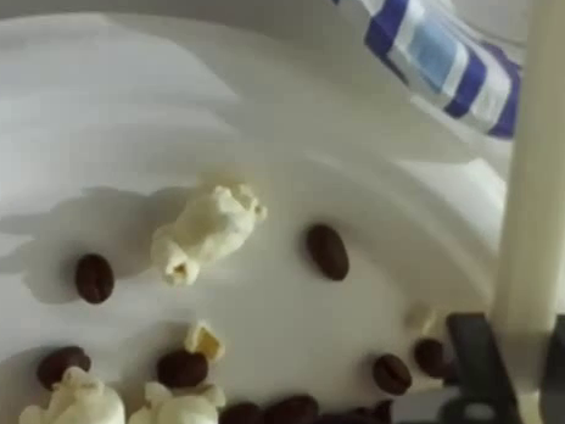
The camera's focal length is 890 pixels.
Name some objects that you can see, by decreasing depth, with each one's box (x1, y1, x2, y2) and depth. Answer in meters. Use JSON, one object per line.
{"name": "brown coffee bean", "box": [371, 353, 412, 396], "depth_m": 0.208}
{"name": "brown coffee bean", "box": [304, 223, 349, 281], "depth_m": 0.197}
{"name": "popcorn piece", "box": [184, 320, 225, 363], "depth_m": 0.191}
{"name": "brown coffee bean", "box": [156, 348, 208, 389], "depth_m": 0.189}
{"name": "brown coffee bean", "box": [74, 253, 114, 305], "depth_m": 0.181}
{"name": "brown coffee bean", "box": [35, 346, 91, 390], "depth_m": 0.180}
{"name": "popcorn piece", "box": [151, 184, 267, 285], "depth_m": 0.179}

